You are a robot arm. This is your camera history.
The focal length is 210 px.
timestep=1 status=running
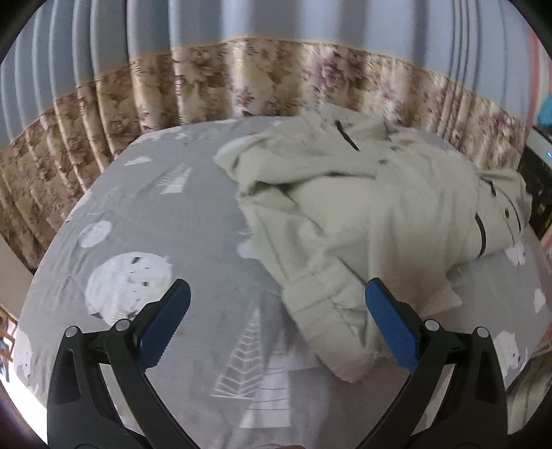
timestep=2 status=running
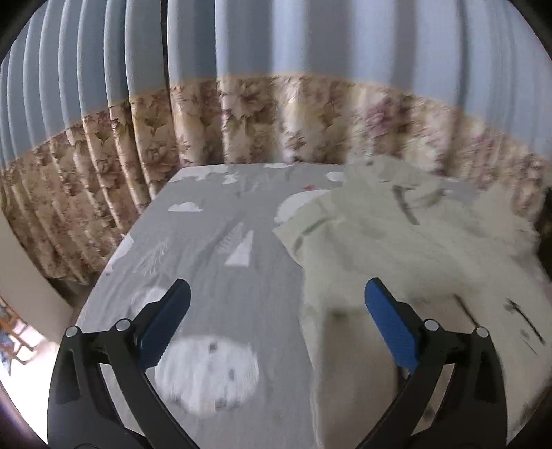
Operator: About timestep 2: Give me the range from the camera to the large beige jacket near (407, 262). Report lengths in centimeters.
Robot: Looks like 28.2 cm.
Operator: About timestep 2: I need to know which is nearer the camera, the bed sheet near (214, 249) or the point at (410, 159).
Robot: The nearer one is the bed sheet near (214, 249).
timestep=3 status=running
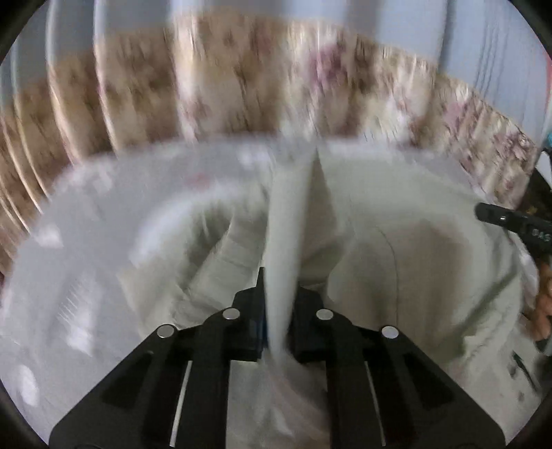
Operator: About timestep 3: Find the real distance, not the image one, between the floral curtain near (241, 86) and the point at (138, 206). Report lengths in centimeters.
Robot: Approximately 29.1 cm.
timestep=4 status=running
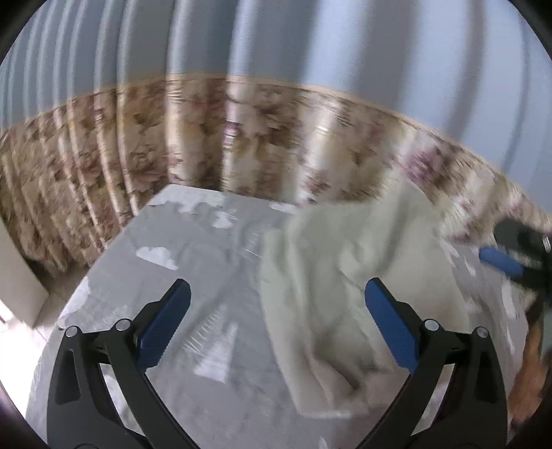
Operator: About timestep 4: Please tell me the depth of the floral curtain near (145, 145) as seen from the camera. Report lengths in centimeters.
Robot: 44.5 cm or so.
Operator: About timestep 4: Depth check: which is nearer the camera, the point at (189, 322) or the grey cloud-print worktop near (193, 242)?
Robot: The point at (189, 322) is the nearer one.
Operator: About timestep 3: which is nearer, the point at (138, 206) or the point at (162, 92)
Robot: Going with the point at (138, 206).
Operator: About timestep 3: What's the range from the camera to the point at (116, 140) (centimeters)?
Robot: Close to 32.3 cm.
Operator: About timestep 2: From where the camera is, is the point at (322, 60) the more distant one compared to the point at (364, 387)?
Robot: yes
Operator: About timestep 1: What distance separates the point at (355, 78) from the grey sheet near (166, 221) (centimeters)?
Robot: Straight line: 73.1 cm.
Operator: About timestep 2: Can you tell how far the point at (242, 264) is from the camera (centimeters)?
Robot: The camera is 29.9 cm from the point at (242, 264).
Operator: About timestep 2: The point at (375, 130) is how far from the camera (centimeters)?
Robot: The camera is 54.5 cm from the point at (375, 130).
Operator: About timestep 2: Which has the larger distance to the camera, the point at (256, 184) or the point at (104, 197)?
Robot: The point at (104, 197), by depth.
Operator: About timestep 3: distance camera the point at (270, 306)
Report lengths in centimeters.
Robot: Approximately 8.4 cm.
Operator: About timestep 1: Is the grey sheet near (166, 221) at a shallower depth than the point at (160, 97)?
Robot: yes
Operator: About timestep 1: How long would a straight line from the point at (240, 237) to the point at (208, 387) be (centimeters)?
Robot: About 15.5 cm apart.
